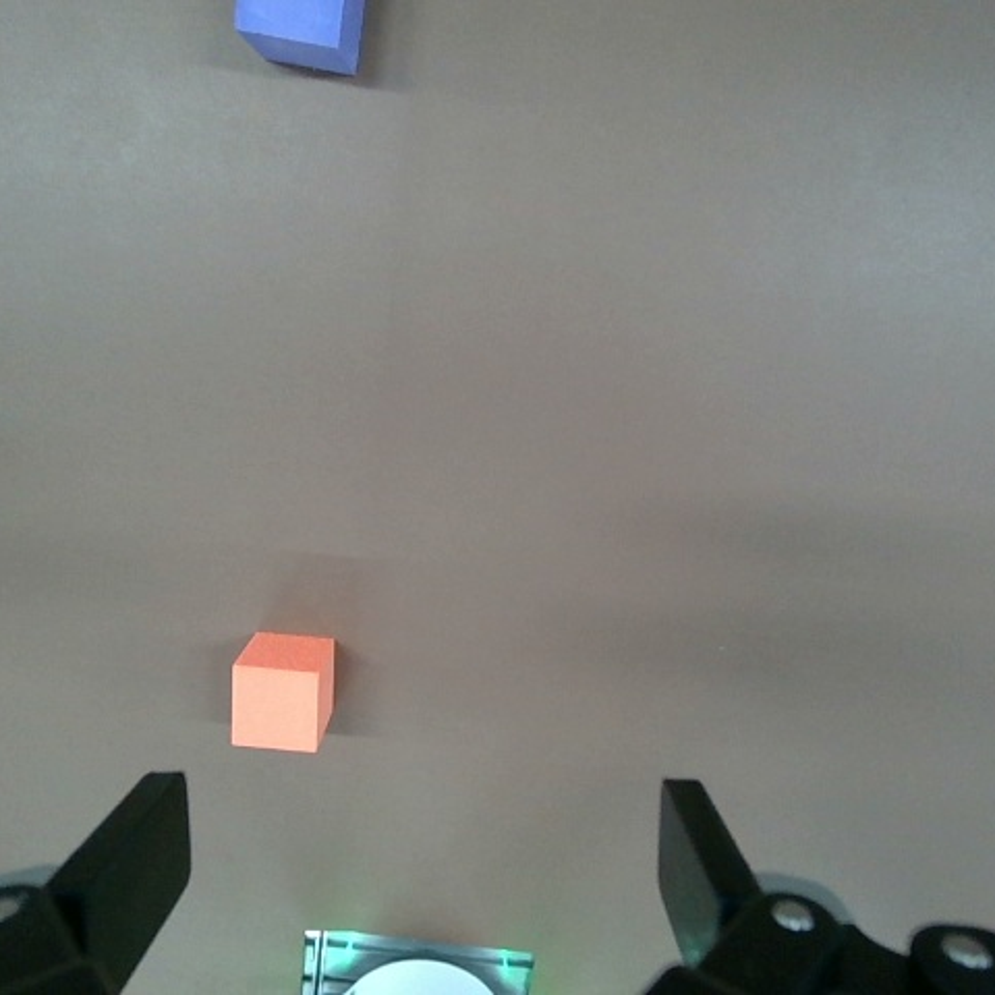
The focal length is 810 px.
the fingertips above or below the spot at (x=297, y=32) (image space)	below
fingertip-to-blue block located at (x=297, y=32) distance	44 centimetres
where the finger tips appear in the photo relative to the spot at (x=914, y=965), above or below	above
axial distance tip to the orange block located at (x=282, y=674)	38 centimetres
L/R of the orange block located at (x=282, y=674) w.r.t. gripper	left
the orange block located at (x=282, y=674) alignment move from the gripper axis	left by 12 centimetres and down by 11 centimetres
